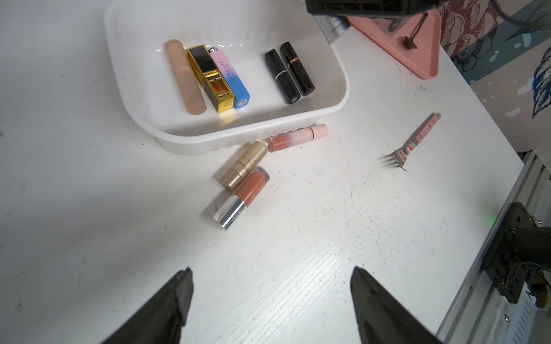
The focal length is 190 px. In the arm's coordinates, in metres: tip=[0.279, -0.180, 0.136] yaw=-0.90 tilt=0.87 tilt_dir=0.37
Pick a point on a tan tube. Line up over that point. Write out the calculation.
Tan tube: at (180, 66)
Going straight down, the gripper lands at: (234, 258)
Error right in the image: about -0.077 m
Error up in the image: about 0.197 m
Image right, in the arm's axes = (cos(yaw), sin(yaw)) = (cos(-0.90), sin(-0.90)) = (0.622, -0.783)
Image up, in the arm's axes = (-sin(yaw), cos(yaw)) = (0.783, 0.622)
Move = error right * image right + error up * image up = -0.077 * (0.622, -0.783) + 0.197 * (0.783, 0.622) = (0.106, 0.183) m
New position = tip + move = (0.279, -0.180) + (0.106, 0.183) = (0.385, 0.003) m
Length of the move = sqrt(0.106^2 + 0.183^2) = 0.211 m
Lined up already (within 0.02 m)? 0.211 >= 0.02, so no
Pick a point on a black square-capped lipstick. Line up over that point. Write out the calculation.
Black square-capped lipstick: at (295, 67)
Going straight down, the gripper lands at: (234, 258)
Error right in the image: about 0.070 m
Error up in the image: about 0.242 m
Image right, in the arm's axes = (cos(yaw), sin(yaw)) = (cos(-0.90), sin(-0.90)) = (0.622, -0.783)
Image up, in the arm's axes = (-sin(yaw), cos(yaw)) = (0.783, 0.622)
Move = error right * image right + error up * image up = 0.070 * (0.622, -0.783) + 0.242 * (0.783, 0.622) = (0.233, 0.096) m
New position = tip + move = (0.279, -0.180) + (0.233, 0.096) = (0.512, -0.084) m
Length of the move = sqrt(0.233^2 + 0.096^2) = 0.252 m
Lined up already (within 0.02 m)? 0.252 >= 0.02, so no
